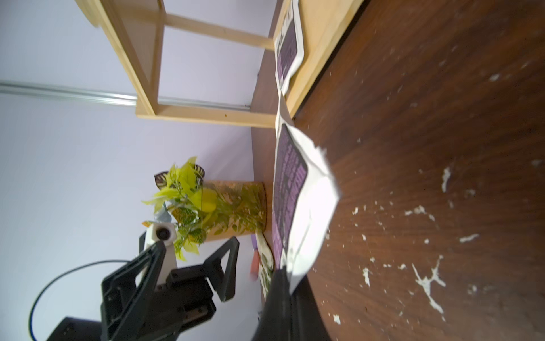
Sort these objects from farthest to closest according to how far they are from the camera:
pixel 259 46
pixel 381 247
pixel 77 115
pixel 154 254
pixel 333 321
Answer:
pixel 77 115
pixel 259 46
pixel 333 321
pixel 154 254
pixel 381 247

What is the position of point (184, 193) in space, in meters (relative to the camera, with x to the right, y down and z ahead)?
(-0.232, 0.048, 0.465)

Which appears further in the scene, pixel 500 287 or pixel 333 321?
pixel 333 321

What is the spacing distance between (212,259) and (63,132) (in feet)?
2.512

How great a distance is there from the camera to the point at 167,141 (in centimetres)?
72.3

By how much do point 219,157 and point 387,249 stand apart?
2.285ft

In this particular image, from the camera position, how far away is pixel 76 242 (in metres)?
0.598

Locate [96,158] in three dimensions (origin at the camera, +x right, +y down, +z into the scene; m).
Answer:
(-0.630, -0.045, 0.656)

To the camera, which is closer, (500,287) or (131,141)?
(500,287)

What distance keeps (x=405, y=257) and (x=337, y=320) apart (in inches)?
5.03

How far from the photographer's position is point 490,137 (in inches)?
3.71

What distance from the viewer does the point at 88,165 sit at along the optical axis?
2.117ft

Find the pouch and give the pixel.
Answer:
(306, 207)

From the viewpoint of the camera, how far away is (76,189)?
0.625m

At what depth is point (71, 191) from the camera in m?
0.620

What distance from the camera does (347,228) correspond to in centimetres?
20.0

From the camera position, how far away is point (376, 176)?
163 millimetres

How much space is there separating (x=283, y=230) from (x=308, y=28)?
0.240 meters
